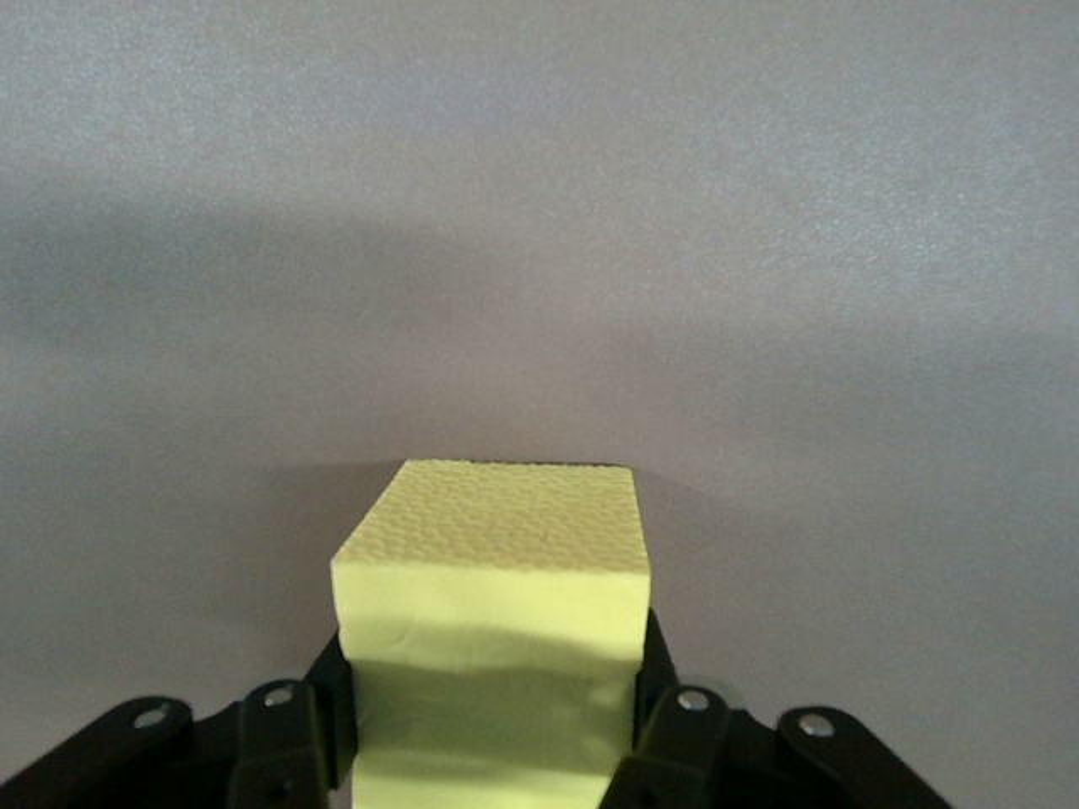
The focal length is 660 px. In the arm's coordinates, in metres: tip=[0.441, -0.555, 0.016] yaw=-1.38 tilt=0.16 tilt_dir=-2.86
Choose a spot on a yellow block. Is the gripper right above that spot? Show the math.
Yellow block: pixel (496, 634)
Going straight down, the gripper lands at: (503, 658)
Error right in the image ≈ 0.001 m
Error up in the image ≈ 0.028 m
Image right, in the arm's axes = (cos(yaw), sin(yaw)) = (cos(-1.38), sin(-1.38)) = (0.190, -0.982)
Image up, in the arm's axes = (-sin(yaw), cos(yaw)) = (0.982, 0.190)
Move = error right * image right + error up * image up = 0.001 * (0.190, -0.982) + 0.028 * (0.982, 0.190) = (0.028, 0.004) m
Target = tip + move = (0.441, -0.555) + (0.028, 0.004) = (0.469, -0.551) m
Length of the move = sqrt(0.028^2 + 0.004^2) = 0.028 m
Lined up (within 0.02 m)? 0.028 >= 0.02, so no
